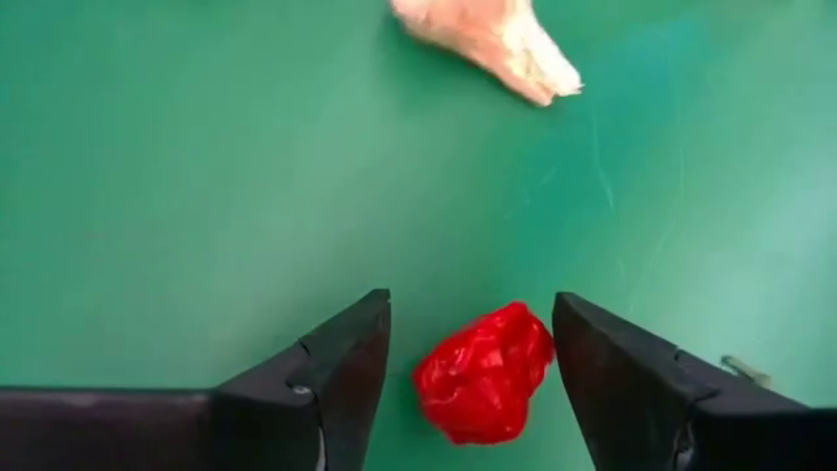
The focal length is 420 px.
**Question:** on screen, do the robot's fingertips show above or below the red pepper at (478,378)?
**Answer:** In the photo, the robot's fingertips are above the red pepper at (478,378).

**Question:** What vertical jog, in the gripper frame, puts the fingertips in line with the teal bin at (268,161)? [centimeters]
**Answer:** For the arm to point straight at the teal bin at (268,161), its up/down shift in the end effector's frame is 3.6 centimeters up.

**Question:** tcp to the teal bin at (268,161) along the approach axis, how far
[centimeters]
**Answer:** For the fingertips to be even with the teal bin at (268,161), the arm must advance 2.1 centimeters.

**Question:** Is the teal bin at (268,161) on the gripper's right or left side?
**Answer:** The teal bin at (268,161) lies to the gripper's left.

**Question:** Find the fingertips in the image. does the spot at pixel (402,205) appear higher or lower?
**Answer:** In the image, the spot at pixel (402,205) appears higher than the fingertips.

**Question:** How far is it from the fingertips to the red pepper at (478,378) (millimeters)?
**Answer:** The distance from the fingertips to the red pepper at (478,378) is 18 millimeters.

